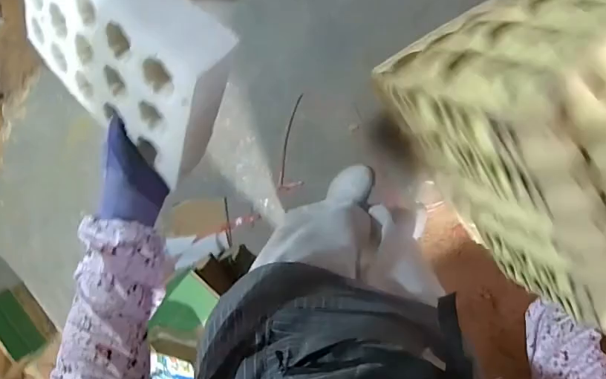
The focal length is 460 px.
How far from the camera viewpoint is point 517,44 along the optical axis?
12.29 inches

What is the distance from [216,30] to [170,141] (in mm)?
113

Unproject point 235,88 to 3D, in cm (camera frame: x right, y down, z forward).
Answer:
(-20.4, -28.7, 130.4)

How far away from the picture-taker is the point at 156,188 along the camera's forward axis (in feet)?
1.50

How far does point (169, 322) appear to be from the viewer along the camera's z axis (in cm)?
98.5

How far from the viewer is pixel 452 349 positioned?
0.47m

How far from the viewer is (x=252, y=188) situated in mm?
1355

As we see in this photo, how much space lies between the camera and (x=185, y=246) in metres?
1.31

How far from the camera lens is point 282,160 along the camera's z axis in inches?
52.48

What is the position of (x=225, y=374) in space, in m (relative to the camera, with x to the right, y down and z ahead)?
(-0.090, 0.190, 0.447)

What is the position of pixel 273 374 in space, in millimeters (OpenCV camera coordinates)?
(-35, 174, 412)

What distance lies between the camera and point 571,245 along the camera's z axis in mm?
324

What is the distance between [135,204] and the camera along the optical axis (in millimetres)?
418
